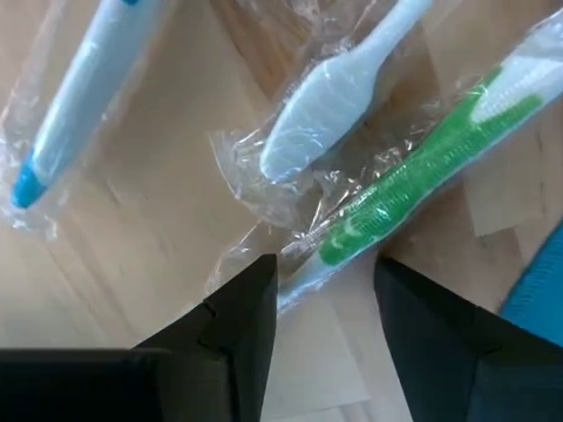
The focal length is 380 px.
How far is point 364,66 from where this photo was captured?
7.6 cm

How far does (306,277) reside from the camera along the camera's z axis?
0.098 m

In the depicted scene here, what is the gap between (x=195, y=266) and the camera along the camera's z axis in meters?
0.110

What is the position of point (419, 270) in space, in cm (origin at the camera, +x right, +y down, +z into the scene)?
(3.8, 1.6, 10.3)

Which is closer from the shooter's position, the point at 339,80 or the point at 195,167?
the point at 339,80

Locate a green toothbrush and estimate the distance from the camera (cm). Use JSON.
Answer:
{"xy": [424, 164], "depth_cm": 8.2}

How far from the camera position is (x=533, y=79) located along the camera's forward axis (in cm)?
7.3

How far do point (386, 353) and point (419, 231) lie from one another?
0.135 feet

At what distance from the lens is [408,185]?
0.274 ft

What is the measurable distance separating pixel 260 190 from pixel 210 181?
0.014 m

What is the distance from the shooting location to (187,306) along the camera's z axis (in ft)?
0.382

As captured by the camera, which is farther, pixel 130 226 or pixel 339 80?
pixel 130 226

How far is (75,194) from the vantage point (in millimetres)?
105

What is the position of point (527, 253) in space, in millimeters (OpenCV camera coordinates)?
(65, 11, 98)

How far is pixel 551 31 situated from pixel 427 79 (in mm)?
25

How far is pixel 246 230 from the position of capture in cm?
10.3

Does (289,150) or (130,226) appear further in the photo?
(130,226)
